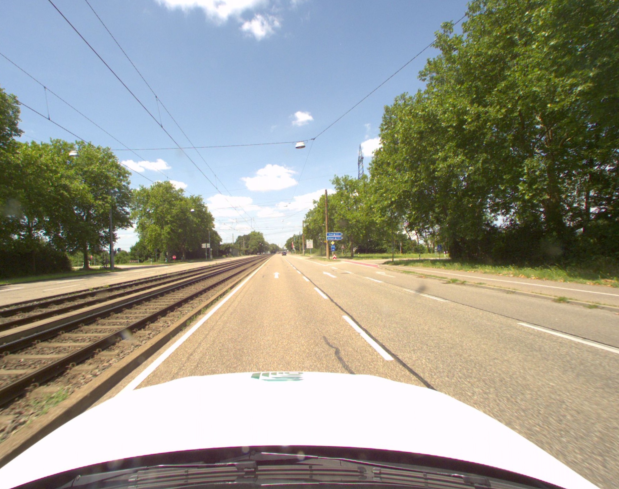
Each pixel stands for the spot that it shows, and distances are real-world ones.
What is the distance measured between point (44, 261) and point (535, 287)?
48074mm

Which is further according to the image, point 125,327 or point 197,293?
point 197,293

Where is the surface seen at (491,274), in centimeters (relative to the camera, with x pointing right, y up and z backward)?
(947, -157, -1825)

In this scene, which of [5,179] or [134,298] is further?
[5,179]

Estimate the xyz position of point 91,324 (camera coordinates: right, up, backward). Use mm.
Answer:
(-5086, -1842, -6910)

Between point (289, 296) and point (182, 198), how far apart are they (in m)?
62.7

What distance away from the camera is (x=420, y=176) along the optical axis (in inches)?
1010

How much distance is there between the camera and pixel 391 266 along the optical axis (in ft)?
98.9

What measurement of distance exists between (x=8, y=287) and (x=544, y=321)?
26266mm

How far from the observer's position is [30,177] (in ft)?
76.7

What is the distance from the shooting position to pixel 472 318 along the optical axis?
7.58 m

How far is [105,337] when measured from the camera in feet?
18.8

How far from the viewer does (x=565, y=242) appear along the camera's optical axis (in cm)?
2053

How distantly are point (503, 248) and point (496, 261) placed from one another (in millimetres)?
1665

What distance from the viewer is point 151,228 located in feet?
198

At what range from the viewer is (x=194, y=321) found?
6.82 metres

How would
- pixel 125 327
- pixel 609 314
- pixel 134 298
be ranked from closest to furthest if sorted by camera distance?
pixel 125 327, pixel 609 314, pixel 134 298

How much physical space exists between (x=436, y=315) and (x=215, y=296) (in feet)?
20.7

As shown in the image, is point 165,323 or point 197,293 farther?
point 197,293

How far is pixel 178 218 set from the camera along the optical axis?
206 feet

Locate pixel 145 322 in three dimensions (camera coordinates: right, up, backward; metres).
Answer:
(-3.66, -1.71, -6.72)

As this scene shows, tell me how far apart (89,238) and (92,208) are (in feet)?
20.2

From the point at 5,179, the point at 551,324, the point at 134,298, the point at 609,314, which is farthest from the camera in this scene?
the point at 5,179
